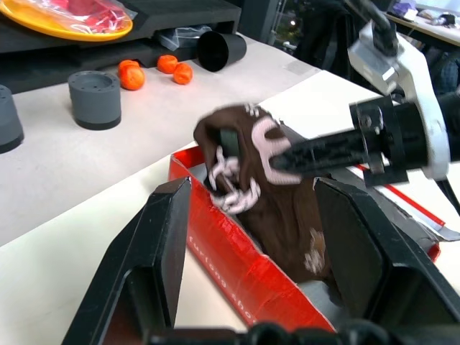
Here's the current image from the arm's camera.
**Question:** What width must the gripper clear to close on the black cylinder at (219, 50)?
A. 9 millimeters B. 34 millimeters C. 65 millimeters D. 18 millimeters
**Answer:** C.

